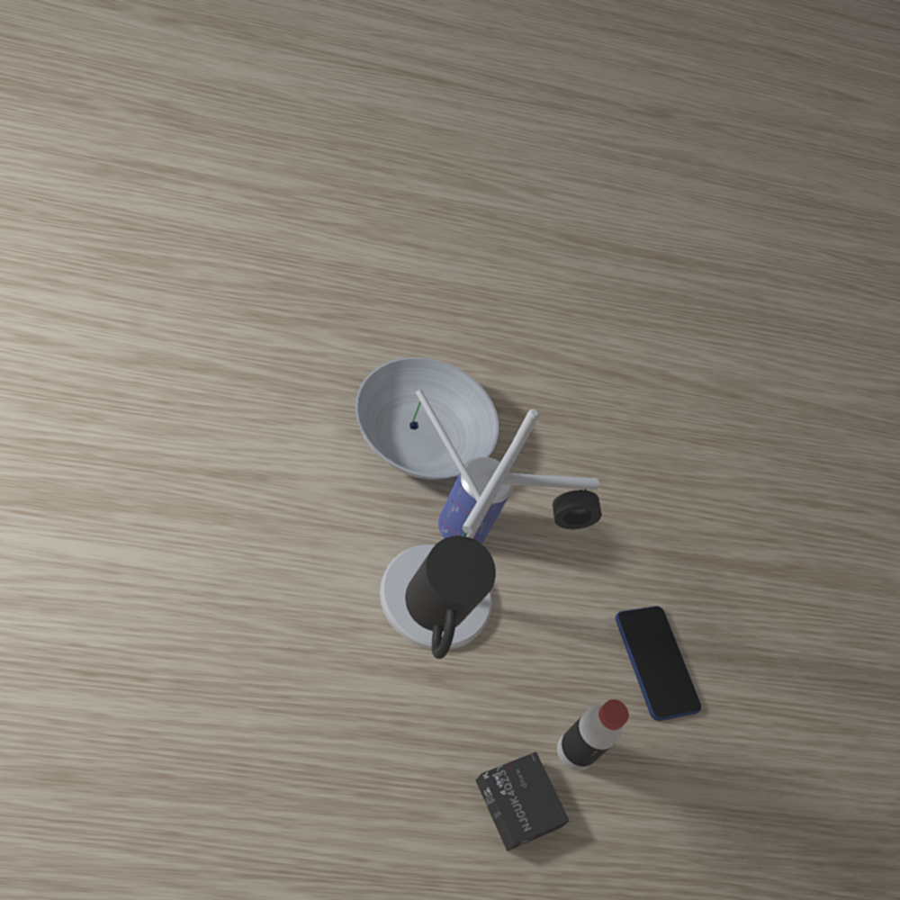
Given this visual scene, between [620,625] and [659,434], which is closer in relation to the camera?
[620,625]

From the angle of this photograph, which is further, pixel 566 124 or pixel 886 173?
pixel 886 173

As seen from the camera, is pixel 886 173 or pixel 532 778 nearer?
pixel 532 778

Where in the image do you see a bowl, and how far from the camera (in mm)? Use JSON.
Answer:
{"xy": [450, 402], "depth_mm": 1472}

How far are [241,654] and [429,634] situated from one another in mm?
220

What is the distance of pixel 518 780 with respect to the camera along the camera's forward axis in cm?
118.1

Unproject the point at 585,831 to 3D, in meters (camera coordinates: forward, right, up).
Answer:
(1.196, 0.152, -0.427)

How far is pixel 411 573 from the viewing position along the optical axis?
1308 mm

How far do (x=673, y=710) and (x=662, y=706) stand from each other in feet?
0.05

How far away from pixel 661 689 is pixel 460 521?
32.2cm

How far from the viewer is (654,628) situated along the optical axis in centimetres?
135.9

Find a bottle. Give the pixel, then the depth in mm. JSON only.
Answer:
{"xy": [592, 734], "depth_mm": 1162}

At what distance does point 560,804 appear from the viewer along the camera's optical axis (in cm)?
117.8

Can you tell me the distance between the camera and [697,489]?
151.8 cm

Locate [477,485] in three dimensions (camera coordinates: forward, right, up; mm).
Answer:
(1273, 33, -42)

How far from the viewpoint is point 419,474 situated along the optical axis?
1.35 meters

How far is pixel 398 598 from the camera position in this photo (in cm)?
128.5

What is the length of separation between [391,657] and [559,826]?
0.27 m

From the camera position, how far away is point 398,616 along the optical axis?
1.27 m
